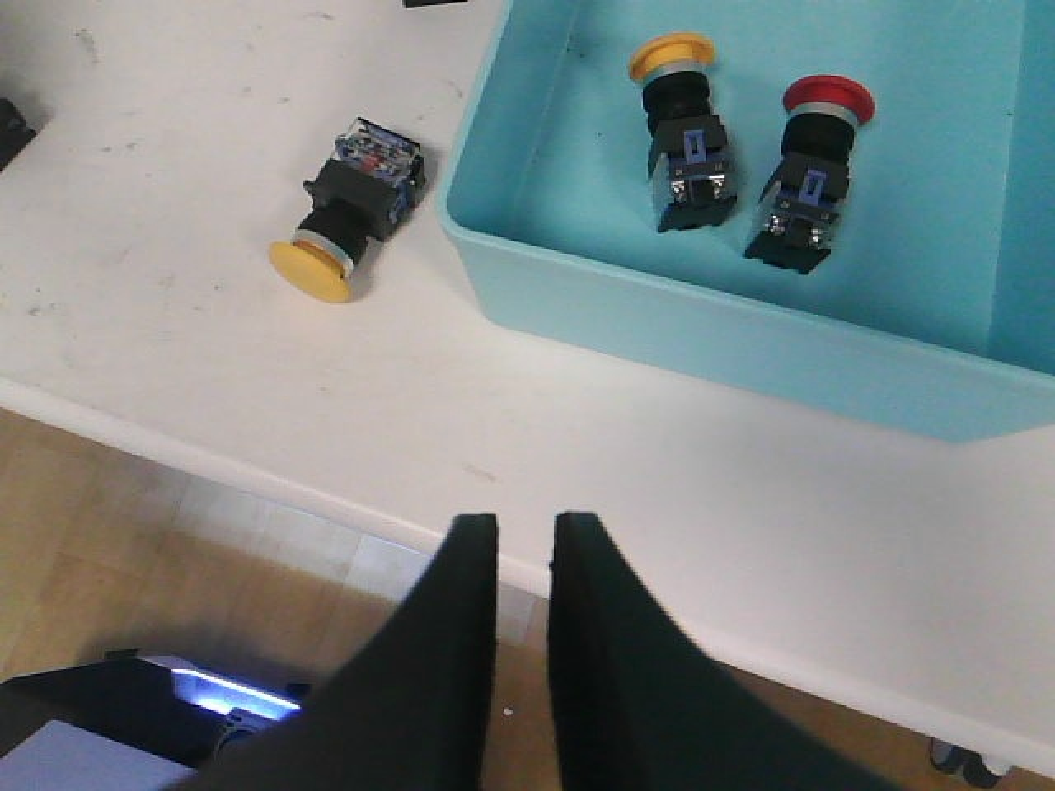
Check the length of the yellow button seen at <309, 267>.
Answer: 3.8 cm.
